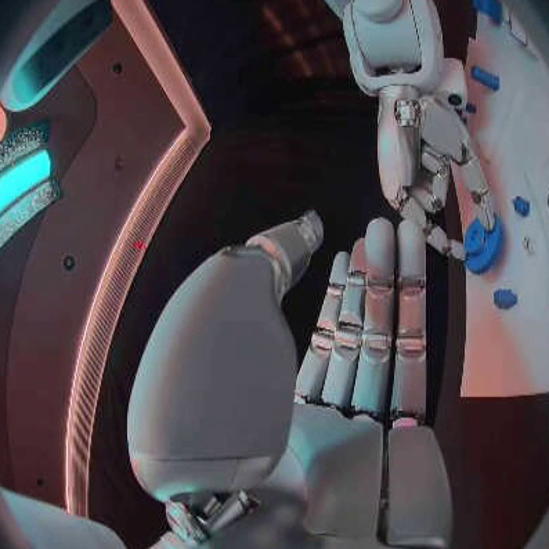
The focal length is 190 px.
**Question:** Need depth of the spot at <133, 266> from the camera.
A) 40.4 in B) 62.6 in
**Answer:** A

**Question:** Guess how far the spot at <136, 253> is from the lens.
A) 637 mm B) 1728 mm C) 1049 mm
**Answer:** C

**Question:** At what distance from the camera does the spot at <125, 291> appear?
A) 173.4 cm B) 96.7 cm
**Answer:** B

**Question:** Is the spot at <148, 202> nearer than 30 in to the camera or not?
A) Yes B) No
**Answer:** B

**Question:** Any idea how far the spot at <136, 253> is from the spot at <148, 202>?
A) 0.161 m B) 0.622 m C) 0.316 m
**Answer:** C

